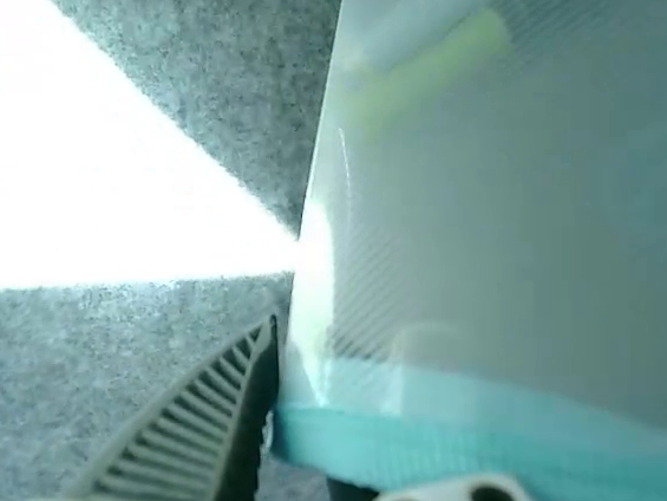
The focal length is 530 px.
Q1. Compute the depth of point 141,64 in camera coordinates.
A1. 18.6 centimeters

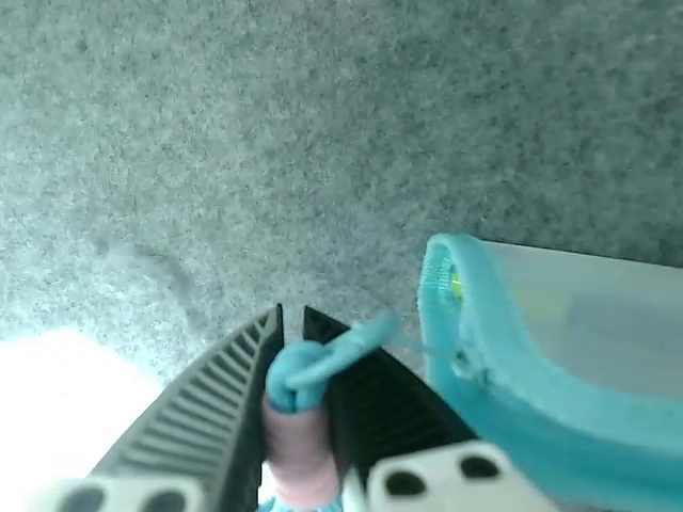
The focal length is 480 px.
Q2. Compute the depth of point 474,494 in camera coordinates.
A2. 7.0 centimeters

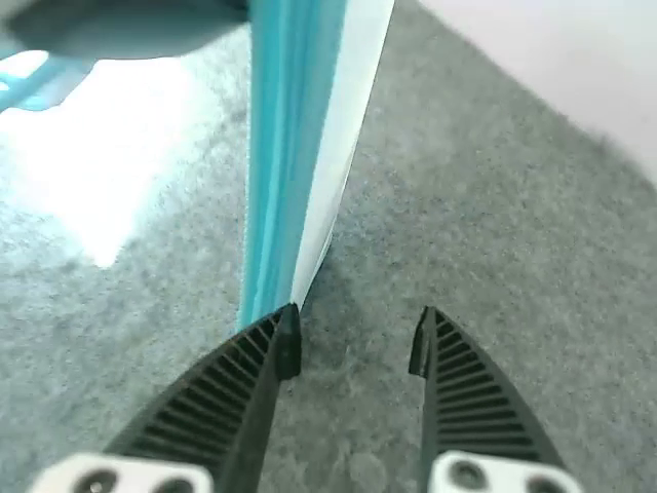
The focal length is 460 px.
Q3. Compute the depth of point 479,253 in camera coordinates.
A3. 32.7 centimeters

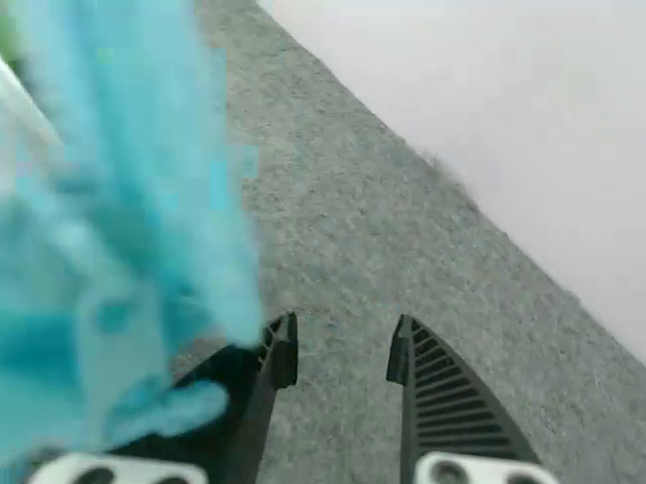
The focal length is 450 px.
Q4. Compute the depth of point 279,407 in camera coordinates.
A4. 23.4 centimeters

